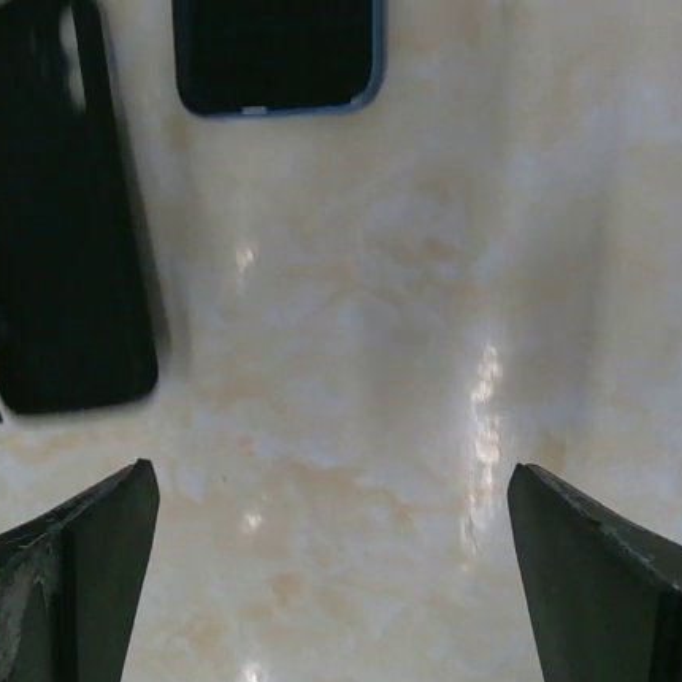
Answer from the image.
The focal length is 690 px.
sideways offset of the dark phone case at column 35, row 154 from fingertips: 11cm left
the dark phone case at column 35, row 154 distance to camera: 25cm
